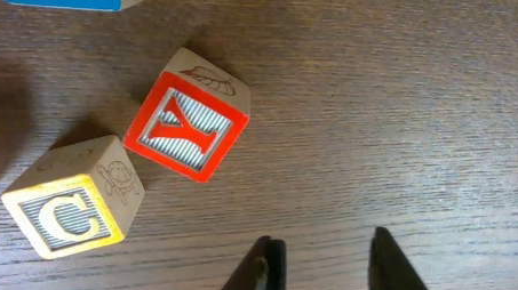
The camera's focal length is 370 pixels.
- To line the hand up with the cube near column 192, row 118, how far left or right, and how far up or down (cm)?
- left by 3.8 centimetres, then up by 2.2 centimetres
